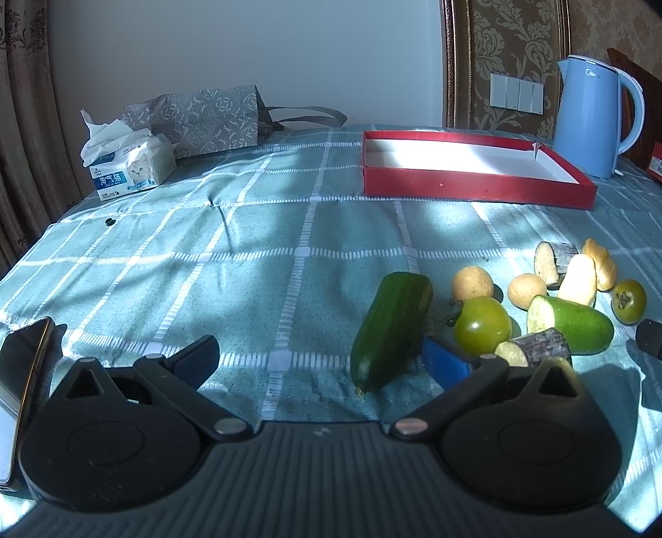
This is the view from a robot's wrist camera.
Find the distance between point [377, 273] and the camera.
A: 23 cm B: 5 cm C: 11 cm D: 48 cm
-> A: 23 cm
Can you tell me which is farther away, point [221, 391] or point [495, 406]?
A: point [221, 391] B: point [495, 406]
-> A: point [221, 391]
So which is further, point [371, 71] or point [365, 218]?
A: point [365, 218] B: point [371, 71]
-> B: point [371, 71]
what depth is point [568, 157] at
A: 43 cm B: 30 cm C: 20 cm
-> A: 43 cm
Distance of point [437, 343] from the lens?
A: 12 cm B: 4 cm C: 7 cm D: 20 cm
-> A: 12 cm
